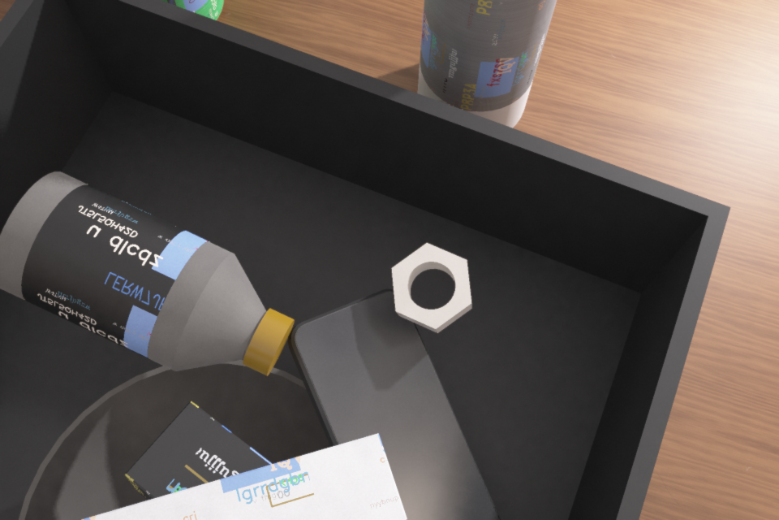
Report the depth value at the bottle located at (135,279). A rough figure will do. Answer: 38 cm
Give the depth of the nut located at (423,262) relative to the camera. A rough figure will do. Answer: 43 cm
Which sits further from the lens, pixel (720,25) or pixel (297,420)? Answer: pixel (720,25)
